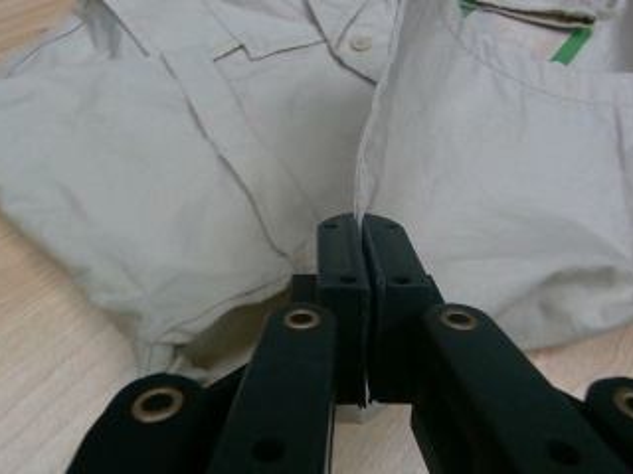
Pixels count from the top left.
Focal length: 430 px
What's the depth of the shirt at x=491, y=168 in this frame? Answer: 18.5 centimeters, roughly.
Can you tell how far point x=418, y=376 is from the camera? Answer: 7.7 centimeters from the camera.
What is the depth value of point x=218, y=26? Answer: I'd estimate 22.3 centimeters.
Could you check if point x=343, y=139 is closer to the camera than 30 centimeters? Yes or no? Answer: Yes.
Where along the depth axis is point x=232, y=433, counting from the camera? Answer: About 5.0 centimeters.
Which is nearer to the camera, would you say: point x=477, y=255 or point x=250, y=66? Answer: Point x=477, y=255 is nearer the lens.
Calculate the distance from point x=418, y=376 to the shirt at x=491, y=168. Answer: About 13.4 centimeters, straight-line.
